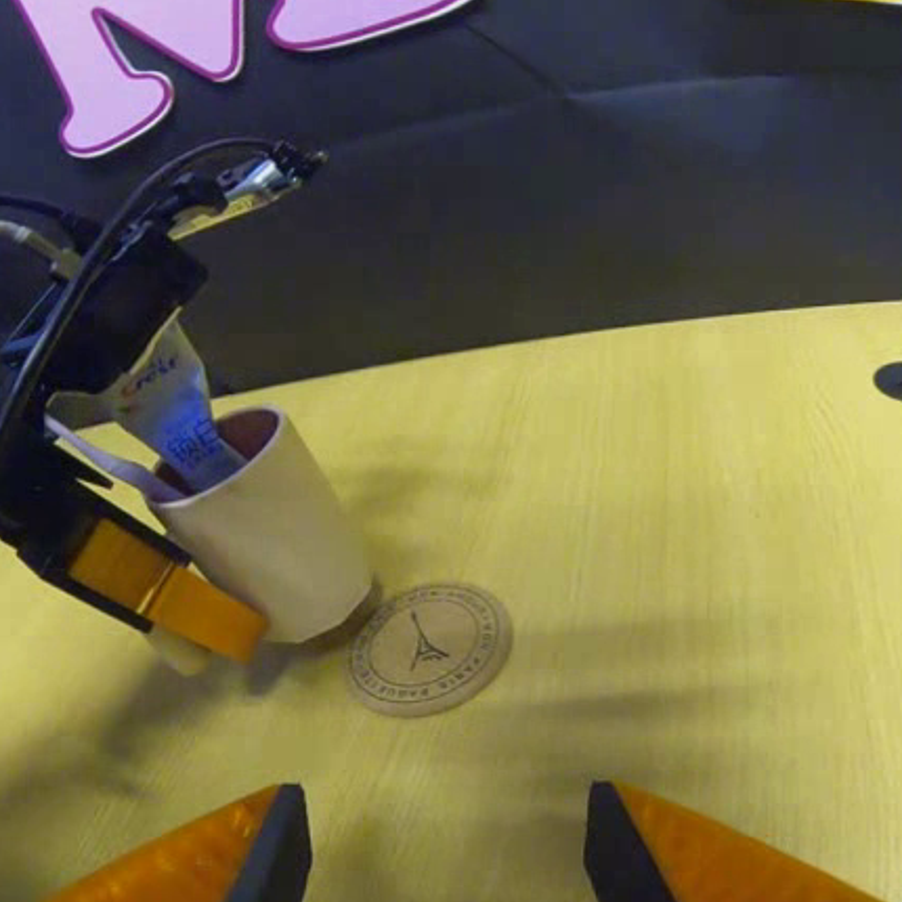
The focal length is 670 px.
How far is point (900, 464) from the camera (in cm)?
31.0
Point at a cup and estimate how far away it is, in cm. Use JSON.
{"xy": [273, 540], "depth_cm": 29.0}
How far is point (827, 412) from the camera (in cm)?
36.6
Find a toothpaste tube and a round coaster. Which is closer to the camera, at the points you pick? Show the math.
Toothpaste tube: at (179, 414), depth ≈ 28.5 cm
Round coaster: at (433, 645), depth ≈ 32.5 cm
Comparison: 28.5 < 32.5
Answer: toothpaste tube
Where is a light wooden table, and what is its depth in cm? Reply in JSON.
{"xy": [871, 634], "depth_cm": 24.1}
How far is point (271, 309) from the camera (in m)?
0.575
